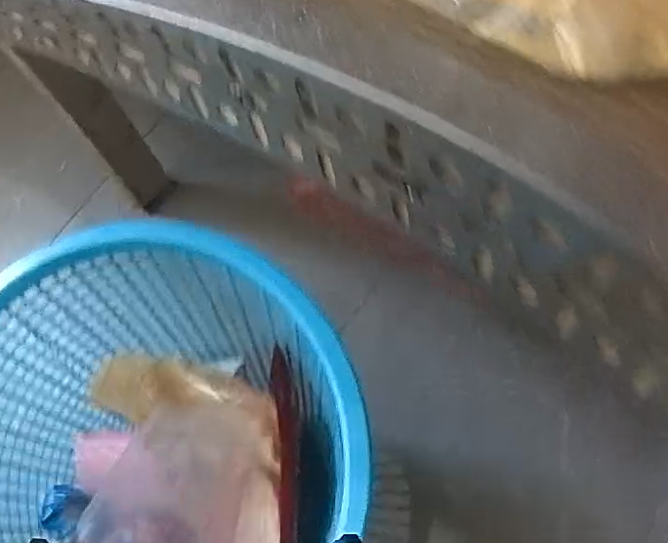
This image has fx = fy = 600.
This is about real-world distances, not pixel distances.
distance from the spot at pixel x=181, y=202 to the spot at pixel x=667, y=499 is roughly 0.490 m
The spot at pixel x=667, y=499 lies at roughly 0.409 m from the camera.
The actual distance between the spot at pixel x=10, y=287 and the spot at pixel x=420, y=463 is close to 0.308 m.
